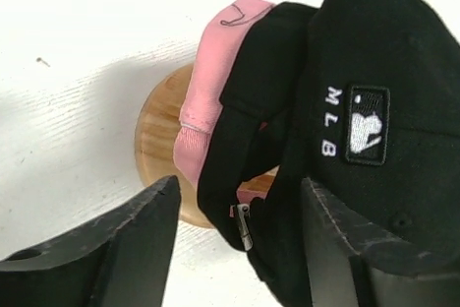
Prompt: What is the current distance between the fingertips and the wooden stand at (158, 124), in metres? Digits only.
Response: 0.184

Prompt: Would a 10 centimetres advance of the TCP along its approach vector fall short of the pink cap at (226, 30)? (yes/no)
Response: No

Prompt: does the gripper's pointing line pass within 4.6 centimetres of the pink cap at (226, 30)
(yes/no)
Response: Yes

